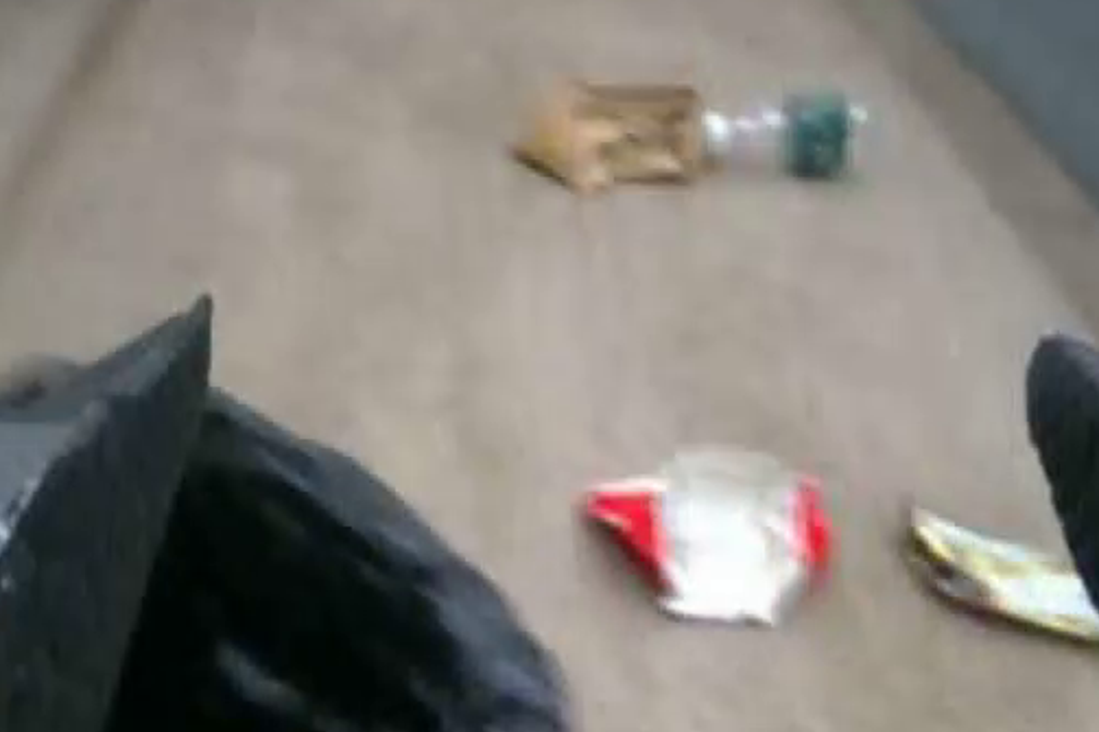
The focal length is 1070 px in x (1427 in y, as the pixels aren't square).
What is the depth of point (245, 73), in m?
1.171
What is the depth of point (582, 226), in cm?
100.4
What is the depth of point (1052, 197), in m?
1.144
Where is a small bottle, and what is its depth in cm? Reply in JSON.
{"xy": [809, 132], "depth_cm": 110.0}
